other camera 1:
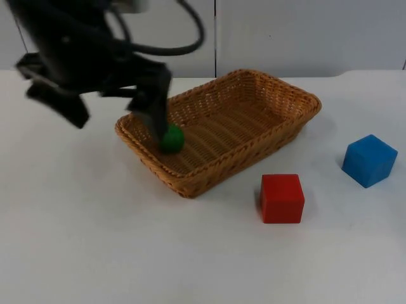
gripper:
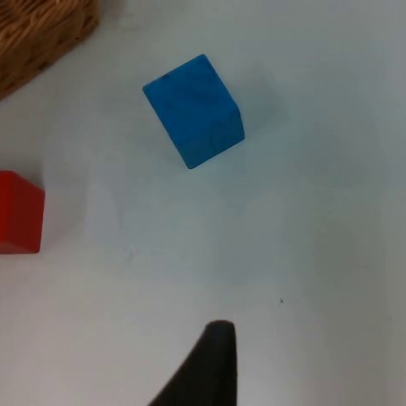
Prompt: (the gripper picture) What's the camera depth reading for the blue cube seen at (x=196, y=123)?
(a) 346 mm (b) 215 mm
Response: a

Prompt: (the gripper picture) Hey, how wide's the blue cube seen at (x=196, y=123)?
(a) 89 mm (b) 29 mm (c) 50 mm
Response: c

